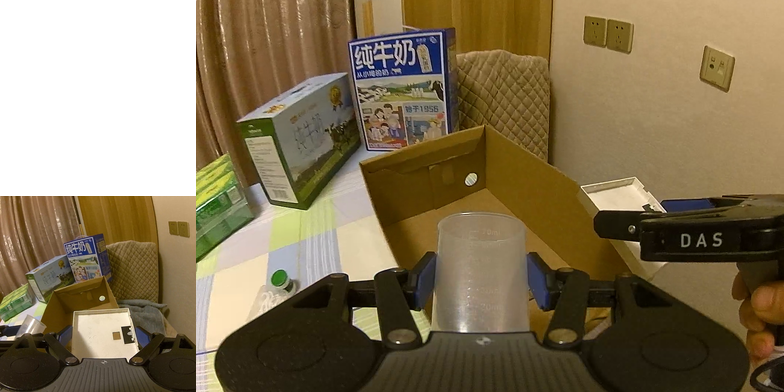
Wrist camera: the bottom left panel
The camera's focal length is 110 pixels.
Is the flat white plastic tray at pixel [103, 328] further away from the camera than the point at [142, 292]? no
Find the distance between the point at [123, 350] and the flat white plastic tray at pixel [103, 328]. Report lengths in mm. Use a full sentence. The direct distance between the point at [123, 350] and the flat white plastic tray at pixel [103, 328] works out to 39 mm.
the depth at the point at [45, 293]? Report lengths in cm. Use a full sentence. The estimated depth of the point at [45, 293] from the camera is 59.0 cm.
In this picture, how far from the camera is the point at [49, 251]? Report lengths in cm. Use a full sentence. The point at [49, 251] lies at roughly 138.7 cm from the camera.
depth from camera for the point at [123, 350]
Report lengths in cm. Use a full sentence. The camera sees the point at [123, 350] at a depth of 11.8 cm.
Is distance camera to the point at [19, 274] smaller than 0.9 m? no
